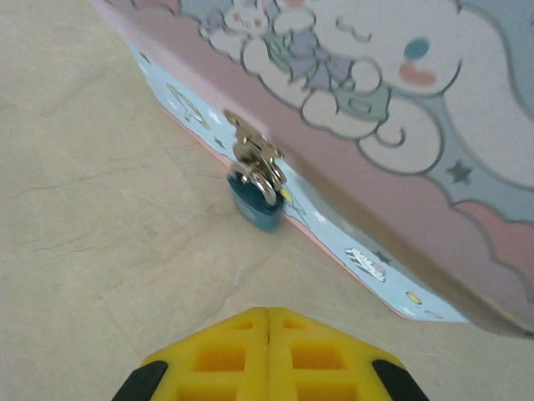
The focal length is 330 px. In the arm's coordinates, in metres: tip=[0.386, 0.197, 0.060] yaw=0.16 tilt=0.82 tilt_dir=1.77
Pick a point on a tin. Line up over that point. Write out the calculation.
Tin: pixel (376, 101)
Going straight down, the gripper lands at: (273, 325)
Gap right in the image ≈ 0.028 m
Gap up in the image ≈ 0.049 m
Image right, in the arm's axes = (cos(yaw), sin(yaw)) = (cos(0.16), sin(0.16)) = (0.987, 0.159)
Image up, in the arm's axes = (-sin(yaw), cos(yaw)) = (-0.159, 0.987)
Move = gap right × image right + gap up × image up = 0.028 × (0.987, 0.159) + 0.049 × (-0.159, 0.987) = (0.020, 0.053) m
Target = tip + move = (0.386, 0.197) + (0.020, 0.053) = (0.406, 0.250) m
Length of the move = √(0.020² + 0.053²) = 0.057 m
Lined up before moving (within 0.02 m)? 0.057 ≥ 0.02, so no
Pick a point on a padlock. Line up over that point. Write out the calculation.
Padlock: pixel (254, 205)
Going straight down, the gripper lands at: (273, 325)
Gap right in the image ≈ -0.005 m
Gap up in the image ≈ 0.042 m
Image right, in the arm's axes = (cos(yaw), sin(yaw)) = (cos(0.16), sin(0.16)) = (0.987, 0.159)
Image up, in the arm's axes = (-sin(yaw), cos(yaw)) = (-0.159, 0.987)
Move = gap right × image right + gap up × image up = -0.005 × (0.987, 0.159) + 0.042 × (-0.159, 0.987) = (-0.012, 0.041) m
Target = tip + move = (0.386, 0.197) + (-0.012, 0.041) = (0.374, 0.238) m
Length of the move = √((-0.012)² + 0.041²) = 0.043 m
Lined up before moving (within 0.02 m)? 0.043 ≥ 0.02, so no
